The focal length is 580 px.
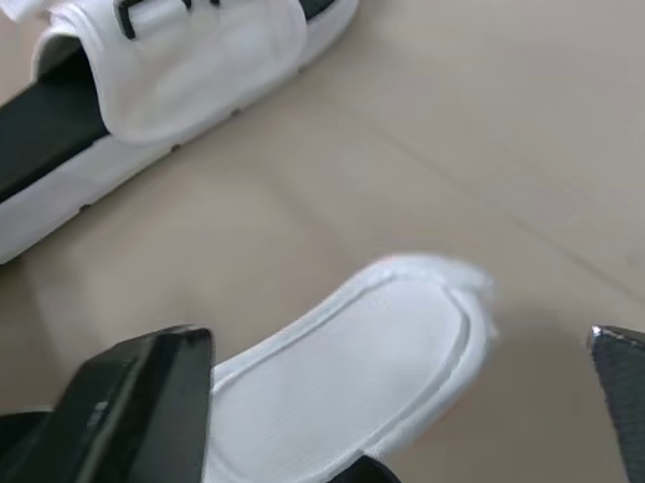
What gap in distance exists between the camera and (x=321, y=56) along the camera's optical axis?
0.301 metres

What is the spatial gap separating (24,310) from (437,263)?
174mm

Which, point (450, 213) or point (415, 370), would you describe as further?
point (450, 213)

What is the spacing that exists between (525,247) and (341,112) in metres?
0.115

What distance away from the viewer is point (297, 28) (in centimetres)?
27.8

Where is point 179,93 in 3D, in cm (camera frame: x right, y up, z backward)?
(-6.3, 6.5, -26.2)

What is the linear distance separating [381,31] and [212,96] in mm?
96

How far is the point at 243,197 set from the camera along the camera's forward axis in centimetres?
24.9

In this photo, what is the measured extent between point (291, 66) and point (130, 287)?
0.132 metres

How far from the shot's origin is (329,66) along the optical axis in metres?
0.294

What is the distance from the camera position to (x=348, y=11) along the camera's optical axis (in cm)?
29.6

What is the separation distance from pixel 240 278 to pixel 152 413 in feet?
0.505

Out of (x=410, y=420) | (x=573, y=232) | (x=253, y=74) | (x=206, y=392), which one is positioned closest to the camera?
(x=206, y=392)

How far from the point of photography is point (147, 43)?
0.239 m

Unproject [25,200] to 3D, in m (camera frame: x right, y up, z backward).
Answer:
(-0.126, 0.017, -0.248)

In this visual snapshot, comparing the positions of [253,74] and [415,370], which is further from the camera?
[253,74]

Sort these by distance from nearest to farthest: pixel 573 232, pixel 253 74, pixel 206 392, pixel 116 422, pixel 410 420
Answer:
1. pixel 116 422
2. pixel 206 392
3. pixel 410 420
4. pixel 573 232
5. pixel 253 74

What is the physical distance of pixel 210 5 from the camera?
252mm

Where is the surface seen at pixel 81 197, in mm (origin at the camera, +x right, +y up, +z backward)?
(-107, 19, -260)

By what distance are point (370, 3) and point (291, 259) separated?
0.173 metres

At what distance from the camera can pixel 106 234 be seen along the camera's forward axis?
0.257 meters

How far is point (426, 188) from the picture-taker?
0.733 feet

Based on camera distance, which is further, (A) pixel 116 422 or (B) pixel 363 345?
(B) pixel 363 345
